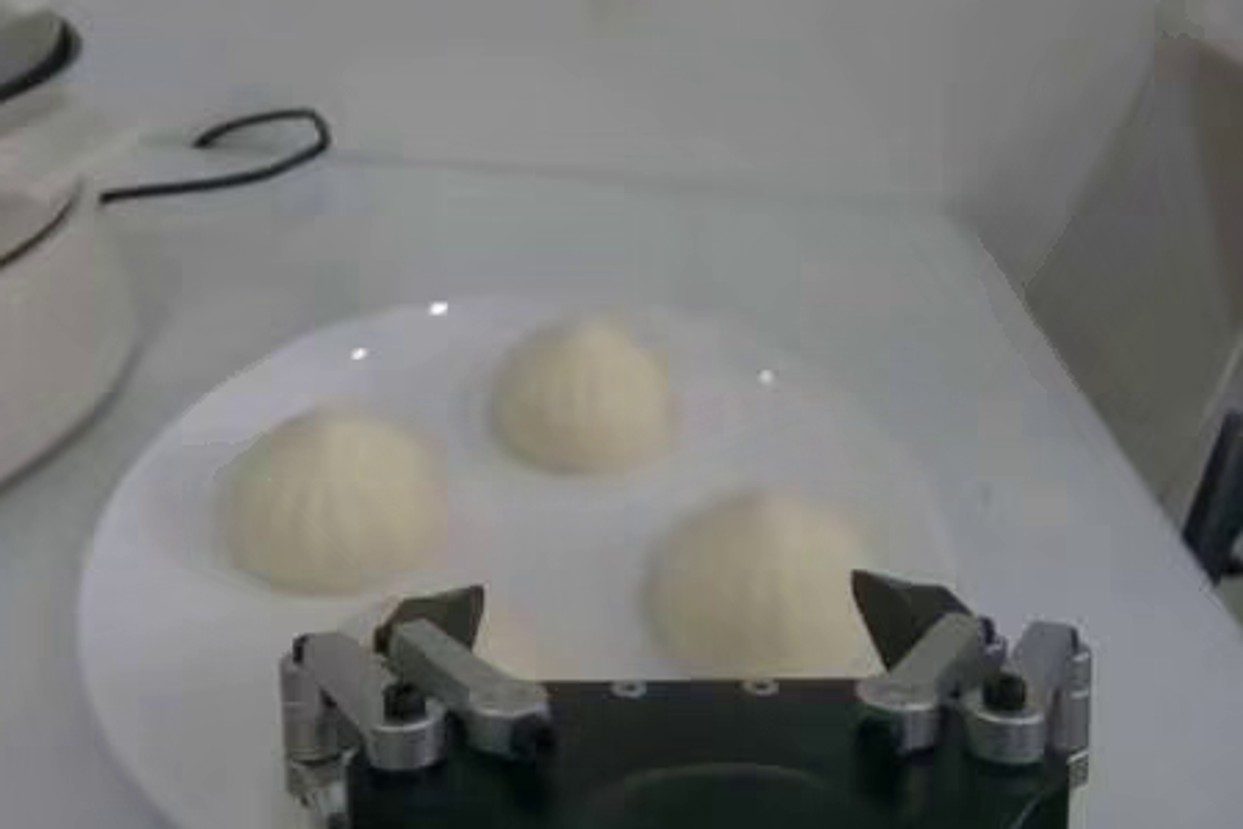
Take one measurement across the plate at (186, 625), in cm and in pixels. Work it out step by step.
Actual size ≈ 32.2 cm
Opposite edges: (91, 708), (813, 374)
Size in pixels = sqrt((813 - 91)^2 + (708 - 374)^2) = 796 px
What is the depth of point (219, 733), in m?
0.284
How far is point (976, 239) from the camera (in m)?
0.678
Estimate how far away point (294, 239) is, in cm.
59.7
